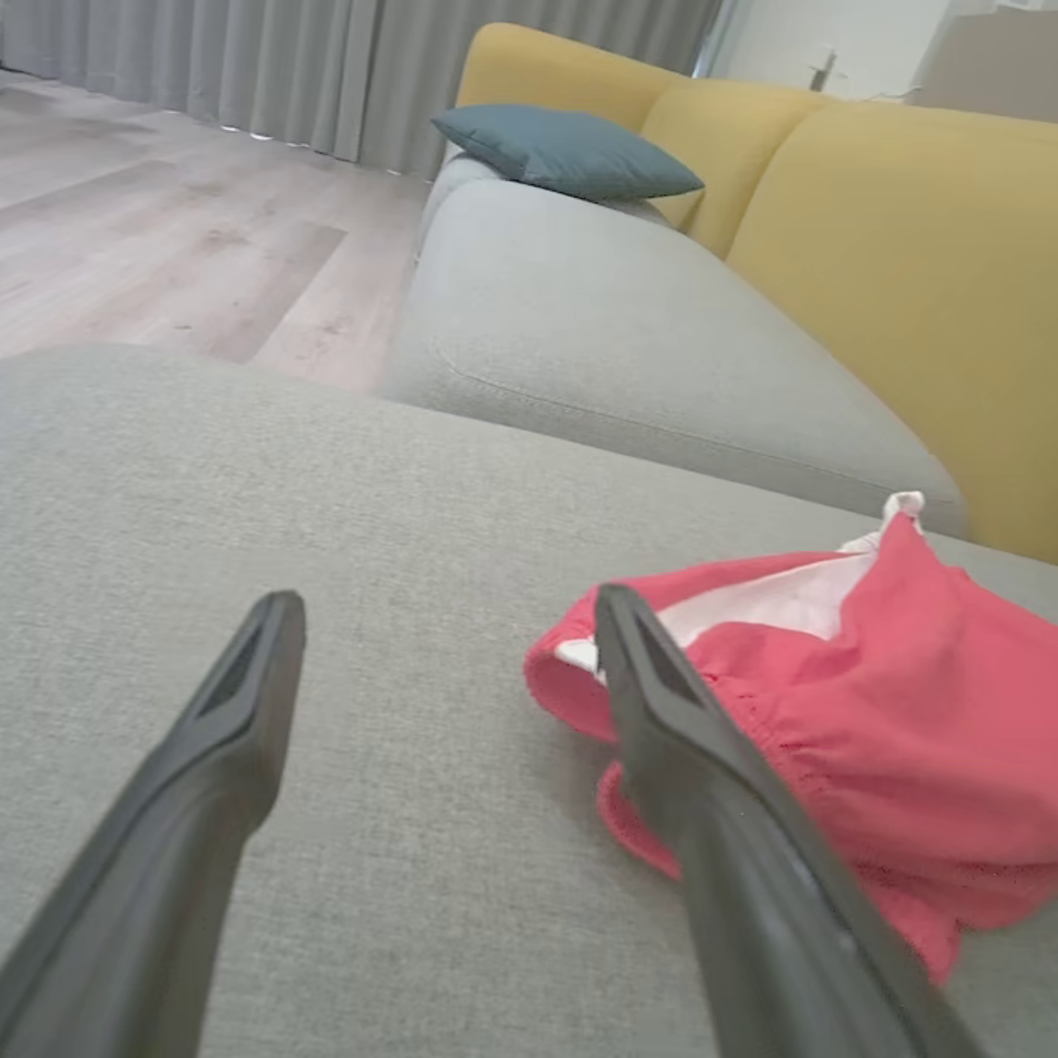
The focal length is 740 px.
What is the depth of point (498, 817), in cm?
21.7
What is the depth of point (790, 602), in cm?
28.4
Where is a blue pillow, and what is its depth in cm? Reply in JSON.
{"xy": [559, 150], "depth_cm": 156.5}
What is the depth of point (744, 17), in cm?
276.2
